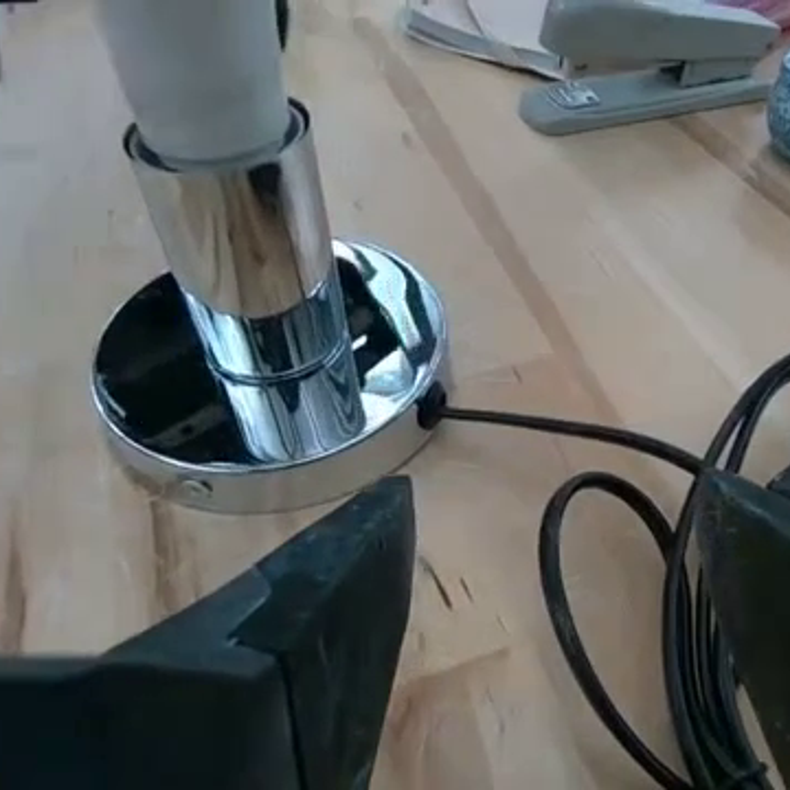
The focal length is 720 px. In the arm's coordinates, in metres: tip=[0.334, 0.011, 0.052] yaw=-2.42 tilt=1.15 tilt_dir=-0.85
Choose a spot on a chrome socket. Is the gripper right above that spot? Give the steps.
Chrome socket: at (260, 262)
Spot straight below the gripper: (543, 686)
Offset right in the picture ≈ -0.063 m
Offset up in the picture ≈ 0.073 m
Picture right, in the arm's axes = (cos(yaw), sin(yaw)) = (cos(-2.42), sin(-2.42)) = (-0.751, -0.661)
Picture up, in the arm's axes = (-sin(yaw), cos(yaw)) = (0.661, -0.751)
Move = offset right * picture right + offset up * picture up = -0.063 * (-0.751, -0.661) + 0.073 * (0.661, -0.751) = (0.096, -0.013) m
Target = tip + move = (0.334, 0.011) + (0.096, -0.013) = (0.430, -0.002) m
Length of the move = sqrt(0.096^2 + (-0.013)^2) = 0.097 m
Lined up (within 0.02 m)? 0.097 >= 0.02, so no
